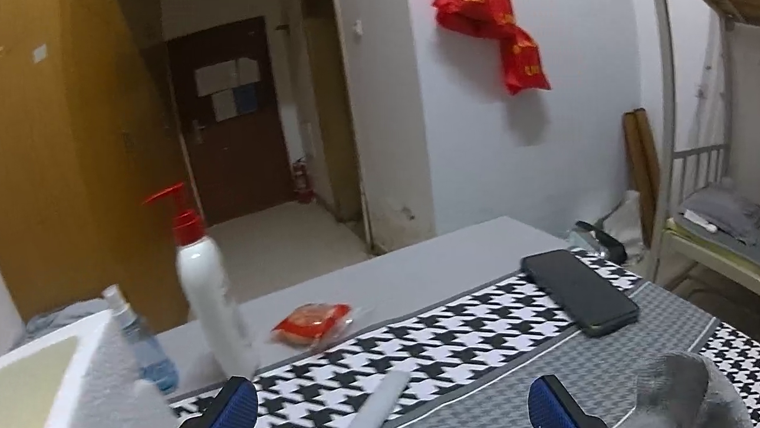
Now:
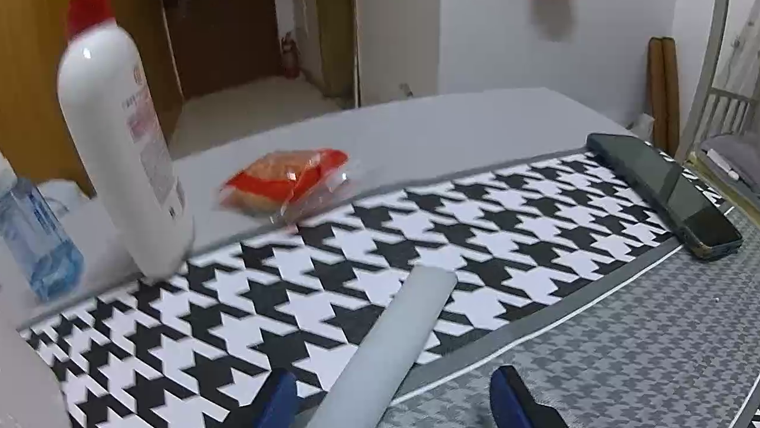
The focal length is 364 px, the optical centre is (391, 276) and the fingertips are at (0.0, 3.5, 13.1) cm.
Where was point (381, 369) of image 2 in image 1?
[368, 423]
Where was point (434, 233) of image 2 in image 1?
[402, 351]
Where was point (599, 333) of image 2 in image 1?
[497, 396]
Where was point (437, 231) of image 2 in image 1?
[404, 350]
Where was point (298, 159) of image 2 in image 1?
[320, 312]
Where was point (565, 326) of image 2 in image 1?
[474, 395]
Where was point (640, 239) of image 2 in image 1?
[543, 333]
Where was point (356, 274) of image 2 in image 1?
[357, 378]
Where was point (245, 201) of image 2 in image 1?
[289, 338]
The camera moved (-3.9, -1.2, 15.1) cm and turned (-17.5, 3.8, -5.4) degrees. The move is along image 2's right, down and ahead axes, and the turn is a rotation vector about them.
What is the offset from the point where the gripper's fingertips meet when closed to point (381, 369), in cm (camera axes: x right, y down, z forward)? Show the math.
Match in image 1: (368, 423)
Lens distortion: too large to triangulate
Depth by eye ≈ 13.9 cm
Right of the camera = (x - centre x) × depth / focal length = (381 - 391) × 13.9 / 364 = -0.4 cm
Down from the camera = (y - centre y) × depth / focal length = (369 - 276) × 13.9 / 364 = 3.6 cm
From the fingertips = (right, down, depth) - fingertips = (-0.4, 3.6, 13.9) - (0.0, 3.5, 13.1) = (-0.4, 0.1, 0.8) cm
Between the fingers? maybe
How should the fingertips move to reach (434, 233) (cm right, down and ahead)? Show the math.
Match in image 1: (402, 351)
Lens distortion: small
With the camera's turn undone = (402, 351) rotated by (17.5, -3.8, 5.4) degrees = (376, 238)
Parallax in x = 376 - 434 = -58 px
Pixels from centre = 376 - 391 = -15 px
Depth = (focal length × move right - pixels from centre × move ahead) / parallax = (364 × (-3.9) - (-15) × 15.1) / (-58) = (-1419.6 - (-226.5)) / (-58) = -1193.1 / (-58) = 20.6 cm
Right of the camera = (x - centre x) × depth / focal length = (434 - 391) × 20.6 / 364 = 2.4 cm
Down from the camera = (y - centre y) × depth / focal length = (233 - 276) × 20.6 / 364 = -2.4 cm
From the fingertips = (right, down, depth) - fingertips = (2.4, -2.4, 20.6) - (0.0, 3.5, 13.1) = (2.4, -5.9, 7.5) cm
Between the fingers? no
